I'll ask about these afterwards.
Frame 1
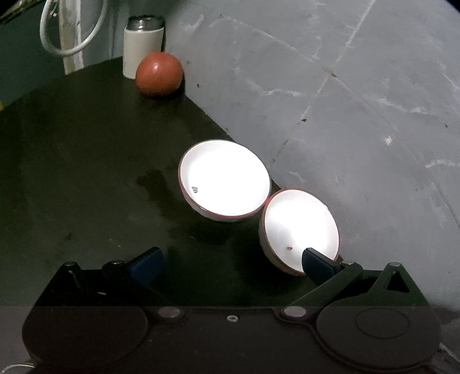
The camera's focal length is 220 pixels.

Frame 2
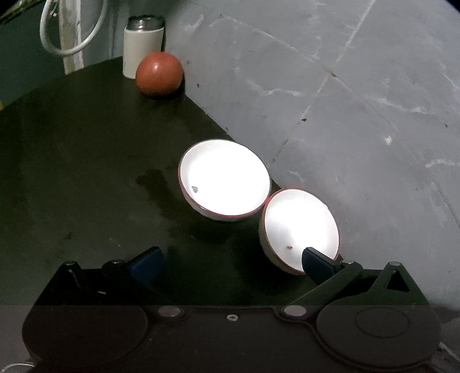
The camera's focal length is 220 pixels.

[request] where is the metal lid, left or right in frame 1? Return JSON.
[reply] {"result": "left"}
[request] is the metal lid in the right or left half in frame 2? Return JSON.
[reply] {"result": "left"}
